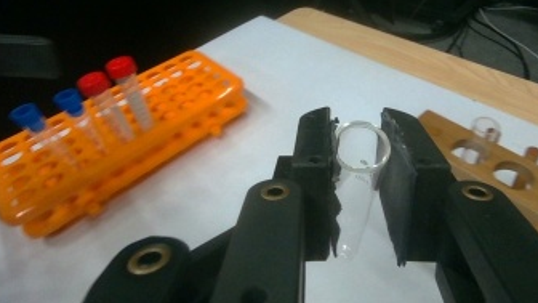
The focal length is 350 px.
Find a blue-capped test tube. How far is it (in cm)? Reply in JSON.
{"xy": [68, 98], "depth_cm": 27.9}
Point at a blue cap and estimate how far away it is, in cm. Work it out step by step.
Pixel: (26, 116)
Opposite edges: (19, 106), (36, 131)
Span in pixels = sqrt((36 - 19)**2 + (131 - 106)**2) = 30 px
Real span ~ 2.4 cm
Distance = focal length * real span / span in pixels = 350 * 2.4 / 30 = 28.0 cm
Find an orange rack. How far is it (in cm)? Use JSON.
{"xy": [48, 191], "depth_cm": 29.8}
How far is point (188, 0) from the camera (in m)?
1.098
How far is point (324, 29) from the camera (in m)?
0.596
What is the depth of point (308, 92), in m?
0.440
